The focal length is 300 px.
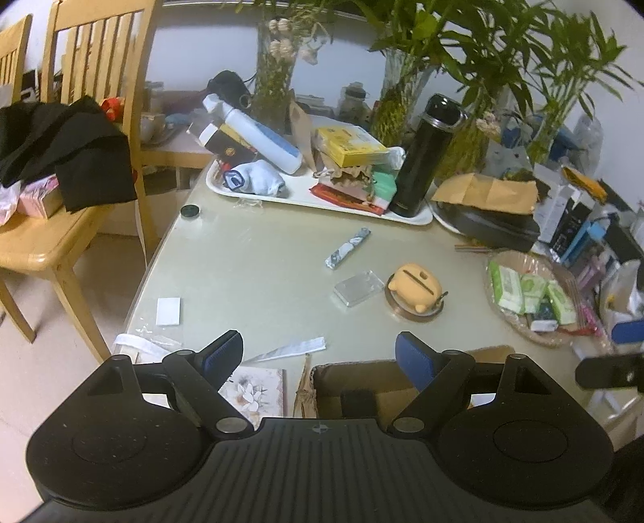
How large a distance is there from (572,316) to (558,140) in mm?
891

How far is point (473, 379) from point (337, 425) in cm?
5.4

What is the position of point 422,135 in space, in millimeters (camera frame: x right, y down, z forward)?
(171, -221, 443)

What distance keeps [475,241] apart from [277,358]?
449 mm

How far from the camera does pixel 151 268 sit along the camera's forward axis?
1.115 ft

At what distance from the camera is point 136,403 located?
6.0 centimetres

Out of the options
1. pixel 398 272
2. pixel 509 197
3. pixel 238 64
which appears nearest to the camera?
pixel 398 272

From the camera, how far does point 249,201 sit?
472mm

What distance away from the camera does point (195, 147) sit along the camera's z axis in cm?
74.3

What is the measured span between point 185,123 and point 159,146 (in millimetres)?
164

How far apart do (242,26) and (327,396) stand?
1.13 m

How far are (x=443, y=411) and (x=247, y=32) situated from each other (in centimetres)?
116.8

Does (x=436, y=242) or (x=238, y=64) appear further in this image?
(x=238, y=64)

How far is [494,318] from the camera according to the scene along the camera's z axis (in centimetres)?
41.0

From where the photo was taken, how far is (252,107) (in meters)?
0.53

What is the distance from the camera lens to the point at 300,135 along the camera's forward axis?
0.52m

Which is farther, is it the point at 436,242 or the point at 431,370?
the point at 436,242

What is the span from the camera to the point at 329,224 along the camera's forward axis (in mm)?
478

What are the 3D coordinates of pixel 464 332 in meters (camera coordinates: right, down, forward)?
(0.202, 0.089, 0.377)

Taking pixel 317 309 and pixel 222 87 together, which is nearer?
pixel 317 309

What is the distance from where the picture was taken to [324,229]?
46.6 centimetres

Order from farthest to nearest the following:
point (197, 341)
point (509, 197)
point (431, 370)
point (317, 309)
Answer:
point (509, 197)
point (317, 309)
point (197, 341)
point (431, 370)

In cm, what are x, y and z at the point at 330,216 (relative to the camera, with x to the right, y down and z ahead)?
(1.7, -8.6, 49.2)
